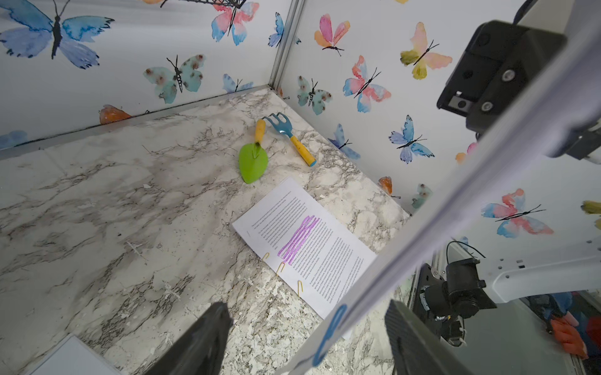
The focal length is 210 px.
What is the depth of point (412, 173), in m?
0.714
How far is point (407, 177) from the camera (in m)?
0.731
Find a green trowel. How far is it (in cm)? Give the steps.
Location: (253, 155)
Edges: (239, 151), (265, 151)
Size in the image = 265 - 239 = 26 px
Physical size ≈ 6.1 cm
Depth = focal length × physical size / size in the image = 210 × 6.1 / 26 = 49.3 cm
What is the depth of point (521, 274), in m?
0.360
